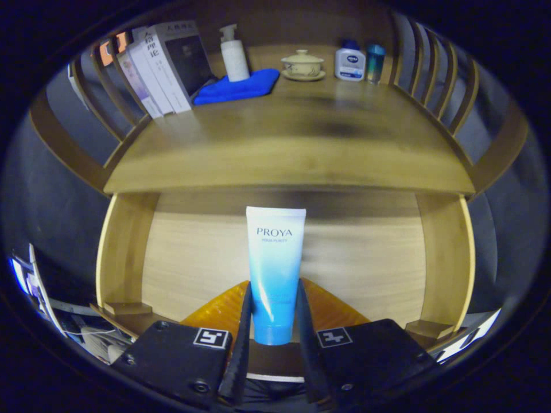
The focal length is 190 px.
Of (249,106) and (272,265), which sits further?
(249,106)

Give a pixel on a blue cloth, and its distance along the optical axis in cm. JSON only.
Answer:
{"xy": [240, 87], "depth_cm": 25.8}

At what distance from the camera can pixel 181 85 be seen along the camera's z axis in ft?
0.671

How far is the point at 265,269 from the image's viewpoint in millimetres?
120

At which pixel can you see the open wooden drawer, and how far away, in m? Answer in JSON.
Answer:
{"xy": [364, 263], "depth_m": 0.231}

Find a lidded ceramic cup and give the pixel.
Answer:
[302,64]

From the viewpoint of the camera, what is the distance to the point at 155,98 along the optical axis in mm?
214

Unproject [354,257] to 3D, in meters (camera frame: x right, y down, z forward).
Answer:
(0.113, 0.083, 0.238)

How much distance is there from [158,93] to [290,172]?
28.6 cm

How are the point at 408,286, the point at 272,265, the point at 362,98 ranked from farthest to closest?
the point at 362,98, the point at 408,286, the point at 272,265

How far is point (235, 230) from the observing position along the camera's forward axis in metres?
0.278

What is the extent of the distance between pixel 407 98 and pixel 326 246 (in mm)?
409

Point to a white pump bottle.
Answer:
[234,55]

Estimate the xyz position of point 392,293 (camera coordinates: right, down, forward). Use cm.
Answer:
(17.2, 14.7, 20.1)

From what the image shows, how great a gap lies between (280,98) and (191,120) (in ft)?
0.503

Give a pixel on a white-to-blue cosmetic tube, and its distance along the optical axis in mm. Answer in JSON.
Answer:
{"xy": [275, 269], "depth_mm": 120}

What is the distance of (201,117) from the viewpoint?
25.0 cm

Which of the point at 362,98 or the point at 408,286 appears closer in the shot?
the point at 408,286

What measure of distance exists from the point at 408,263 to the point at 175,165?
1.228 feet

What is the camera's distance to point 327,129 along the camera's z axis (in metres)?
0.215

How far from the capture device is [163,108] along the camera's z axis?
0.796ft

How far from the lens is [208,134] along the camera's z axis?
229mm
